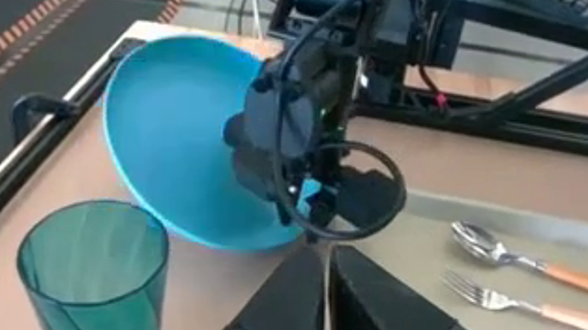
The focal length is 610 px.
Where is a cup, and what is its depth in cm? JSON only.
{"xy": [92, 254], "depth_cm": 42.2}
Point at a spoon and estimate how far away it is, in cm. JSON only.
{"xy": [484, 246], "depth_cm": 63.9}
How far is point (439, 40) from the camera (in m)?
1.27
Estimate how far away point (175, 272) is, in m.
0.59
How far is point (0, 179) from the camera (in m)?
0.67
